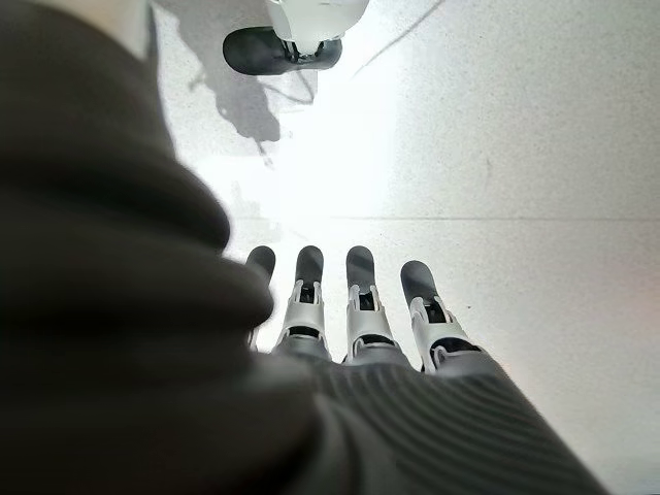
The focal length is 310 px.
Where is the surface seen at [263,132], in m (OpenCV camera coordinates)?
(-0.067, -0.198, 0.513)

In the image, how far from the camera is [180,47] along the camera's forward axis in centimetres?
47.2

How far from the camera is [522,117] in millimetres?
502

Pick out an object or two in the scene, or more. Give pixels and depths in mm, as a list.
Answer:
- floor (536, 155): 522 mm

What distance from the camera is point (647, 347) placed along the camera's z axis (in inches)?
25.45

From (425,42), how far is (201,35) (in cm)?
34.3

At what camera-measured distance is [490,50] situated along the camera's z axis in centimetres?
47.1

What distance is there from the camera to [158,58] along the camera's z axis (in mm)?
475

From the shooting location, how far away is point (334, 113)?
0.51 metres

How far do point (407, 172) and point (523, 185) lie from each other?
0.21 m

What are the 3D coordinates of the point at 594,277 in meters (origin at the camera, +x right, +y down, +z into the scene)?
(0.571, 0.054, 0.596)

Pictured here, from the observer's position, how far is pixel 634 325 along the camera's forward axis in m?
0.63

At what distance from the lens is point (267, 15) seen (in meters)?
0.46

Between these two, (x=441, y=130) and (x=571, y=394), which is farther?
(x=571, y=394)

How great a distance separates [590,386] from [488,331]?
0.30 metres

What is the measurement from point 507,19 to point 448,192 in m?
0.27
